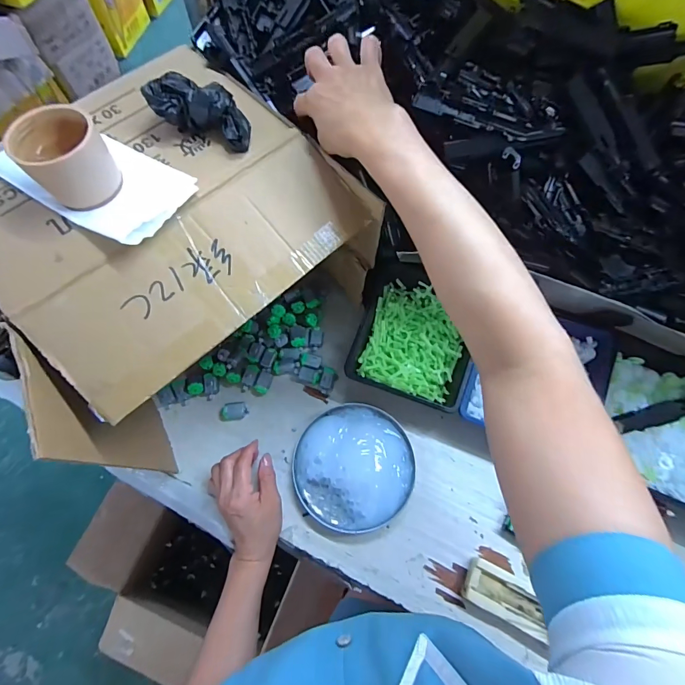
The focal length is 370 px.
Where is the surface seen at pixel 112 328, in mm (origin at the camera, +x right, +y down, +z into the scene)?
(-186, -12, 301)

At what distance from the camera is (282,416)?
49.4 cm

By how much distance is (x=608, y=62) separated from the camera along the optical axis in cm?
38.4

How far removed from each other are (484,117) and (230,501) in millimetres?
475

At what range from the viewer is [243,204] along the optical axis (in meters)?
0.337

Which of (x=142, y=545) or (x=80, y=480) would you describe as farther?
(x=80, y=480)

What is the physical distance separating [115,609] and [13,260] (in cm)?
74.5

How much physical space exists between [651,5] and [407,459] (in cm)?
56.8

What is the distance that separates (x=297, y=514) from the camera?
447 mm

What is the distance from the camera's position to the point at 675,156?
1.316 feet

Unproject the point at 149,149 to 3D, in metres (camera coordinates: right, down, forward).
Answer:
(-0.179, -0.179, 0.346)

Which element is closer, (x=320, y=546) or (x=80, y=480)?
(x=320, y=546)

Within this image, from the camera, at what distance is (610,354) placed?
0.449 meters

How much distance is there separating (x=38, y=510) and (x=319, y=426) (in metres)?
1.100

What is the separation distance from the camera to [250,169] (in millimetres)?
342

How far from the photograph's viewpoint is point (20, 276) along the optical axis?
0.299m

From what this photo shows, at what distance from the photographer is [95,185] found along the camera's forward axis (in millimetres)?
315

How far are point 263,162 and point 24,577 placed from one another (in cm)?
129.2

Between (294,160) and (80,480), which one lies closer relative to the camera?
(294,160)

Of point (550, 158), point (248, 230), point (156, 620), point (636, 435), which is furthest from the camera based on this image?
point (156, 620)

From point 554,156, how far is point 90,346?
0.485 m

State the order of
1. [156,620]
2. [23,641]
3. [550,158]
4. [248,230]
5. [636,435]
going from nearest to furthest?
[248,230] < [550,158] < [636,435] < [156,620] < [23,641]

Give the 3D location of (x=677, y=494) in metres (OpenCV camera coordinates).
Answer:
(0.377, 0.171, 0.420)
